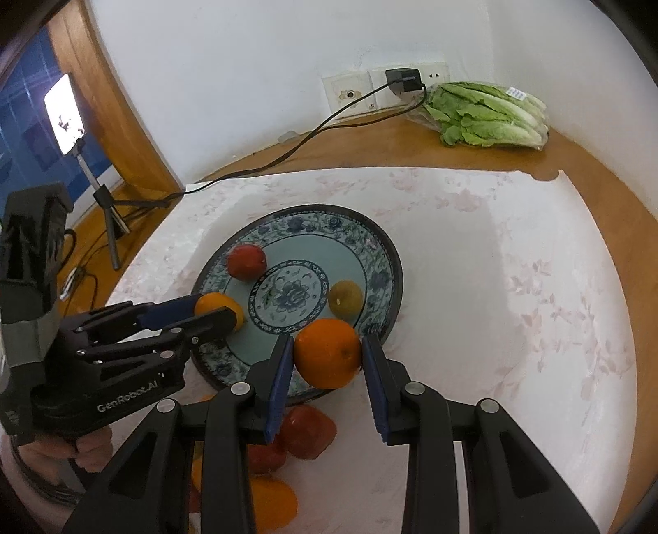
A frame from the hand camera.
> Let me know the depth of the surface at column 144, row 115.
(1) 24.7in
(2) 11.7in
(2) 11.7in
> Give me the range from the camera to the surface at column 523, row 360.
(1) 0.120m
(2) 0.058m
(1) 0.120m
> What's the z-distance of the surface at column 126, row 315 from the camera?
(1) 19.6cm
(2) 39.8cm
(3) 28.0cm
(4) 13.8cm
(4) 13.8cm
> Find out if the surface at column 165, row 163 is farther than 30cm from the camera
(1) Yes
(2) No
(1) Yes
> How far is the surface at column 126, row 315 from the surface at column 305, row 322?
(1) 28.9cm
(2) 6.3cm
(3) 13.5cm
(3) 13.5cm
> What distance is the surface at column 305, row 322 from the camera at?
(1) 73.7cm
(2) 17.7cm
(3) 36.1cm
(2) 17.7cm
